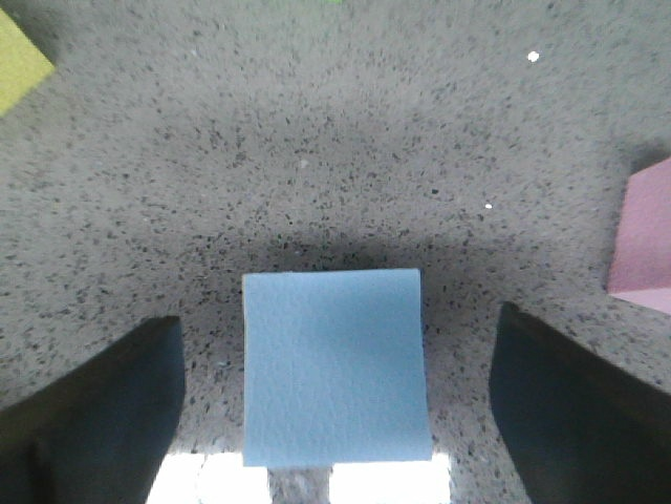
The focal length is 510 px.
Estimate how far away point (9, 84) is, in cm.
22.8
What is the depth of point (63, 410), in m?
0.071
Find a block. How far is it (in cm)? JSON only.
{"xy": [337, 382], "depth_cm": 16.4}
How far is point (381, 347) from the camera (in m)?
0.167
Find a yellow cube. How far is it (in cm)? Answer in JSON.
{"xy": [24, 65], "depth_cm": 22.7}
